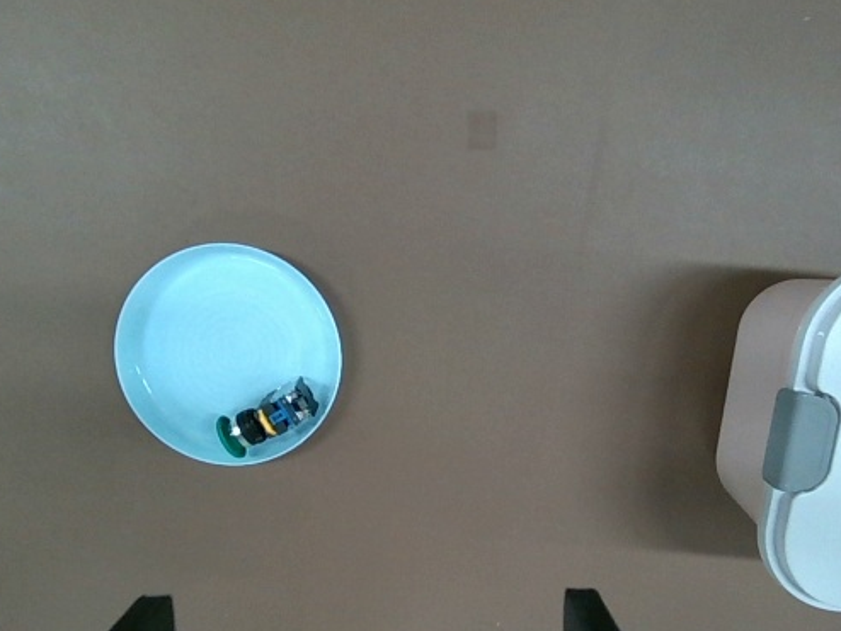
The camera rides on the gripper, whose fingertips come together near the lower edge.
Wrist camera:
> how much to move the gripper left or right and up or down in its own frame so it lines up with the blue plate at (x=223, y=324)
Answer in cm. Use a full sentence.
The alignment correction needed for the blue plate at (x=223, y=324) in the tool frame is 15 centimetres to the left and 6 centimetres up.
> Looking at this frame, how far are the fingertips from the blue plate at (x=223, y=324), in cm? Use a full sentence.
From the end effector fingertips to the blue plate at (x=223, y=324) it is 41 centimetres.
